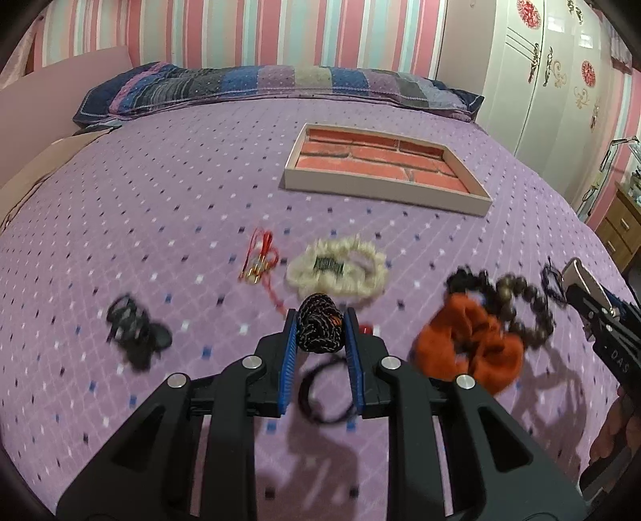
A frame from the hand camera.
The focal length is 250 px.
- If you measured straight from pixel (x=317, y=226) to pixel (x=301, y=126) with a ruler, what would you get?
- ~41.2 centimetres
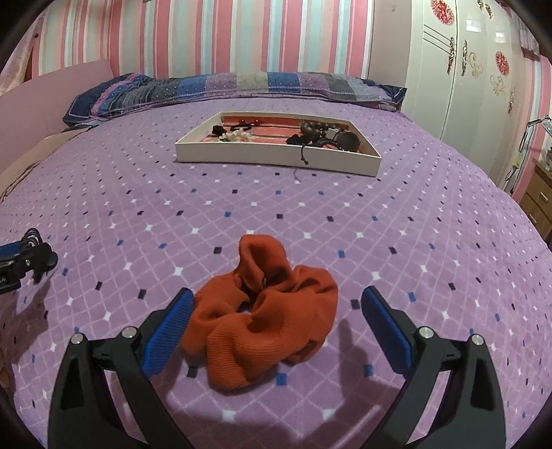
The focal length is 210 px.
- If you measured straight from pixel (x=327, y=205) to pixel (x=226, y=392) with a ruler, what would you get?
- ~20.6 centimetres
